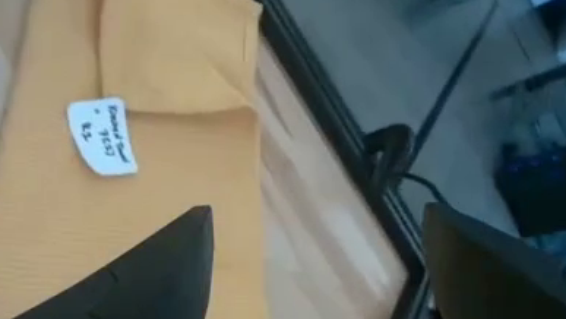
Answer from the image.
<question>The mustard cloth @ 97,167 is how far from the camera?
Options: 14.1 cm | 27.9 cm | 7.1 cm</question>
<answer>27.9 cm</answer>
<question>Left or right: where is the mustard cloth @ 97,167 relative to the jaws?
Options: left | right</question>
<answer>left</answer>
